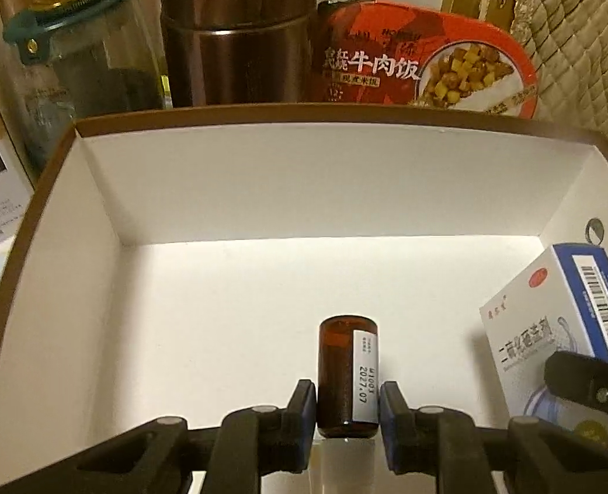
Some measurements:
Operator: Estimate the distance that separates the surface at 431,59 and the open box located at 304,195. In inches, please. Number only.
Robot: 6.7
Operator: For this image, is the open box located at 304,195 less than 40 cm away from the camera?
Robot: Yep
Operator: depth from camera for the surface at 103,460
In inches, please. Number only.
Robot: 2.9
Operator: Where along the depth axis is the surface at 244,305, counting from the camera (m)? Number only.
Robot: 0.282
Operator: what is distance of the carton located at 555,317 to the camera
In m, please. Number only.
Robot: 0.158
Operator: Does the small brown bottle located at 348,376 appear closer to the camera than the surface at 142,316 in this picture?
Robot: Yep
